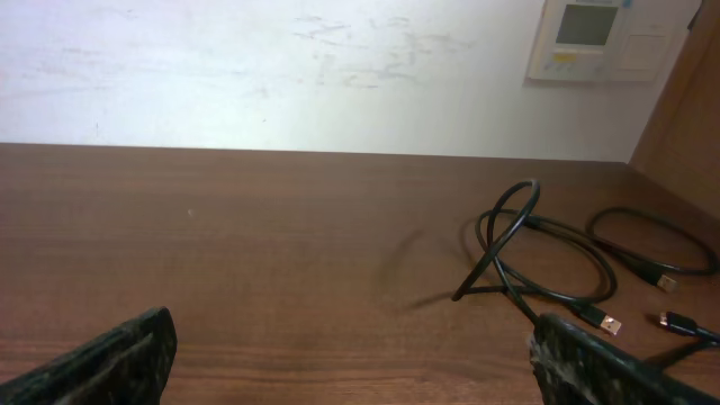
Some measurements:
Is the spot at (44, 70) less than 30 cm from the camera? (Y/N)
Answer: N.
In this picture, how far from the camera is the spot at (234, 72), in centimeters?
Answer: 55.1 cm.
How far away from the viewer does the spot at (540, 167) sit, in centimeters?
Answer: 63.0 cm.
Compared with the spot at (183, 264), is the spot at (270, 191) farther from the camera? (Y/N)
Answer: Y.
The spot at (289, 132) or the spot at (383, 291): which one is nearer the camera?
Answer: The spot at (383, 291).
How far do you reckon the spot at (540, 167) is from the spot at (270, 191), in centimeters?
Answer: 45.7 cm.
